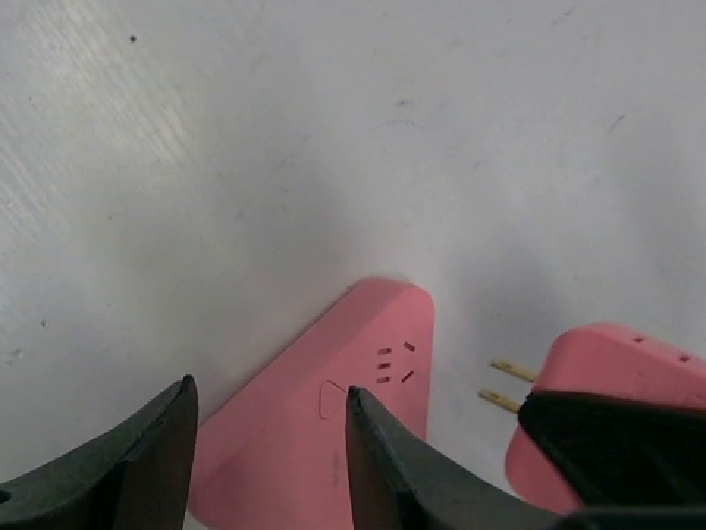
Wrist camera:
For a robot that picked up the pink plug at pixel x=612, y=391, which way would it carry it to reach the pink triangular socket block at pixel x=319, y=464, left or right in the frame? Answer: Left
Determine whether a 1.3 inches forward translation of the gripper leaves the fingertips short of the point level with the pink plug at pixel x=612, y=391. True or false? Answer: False
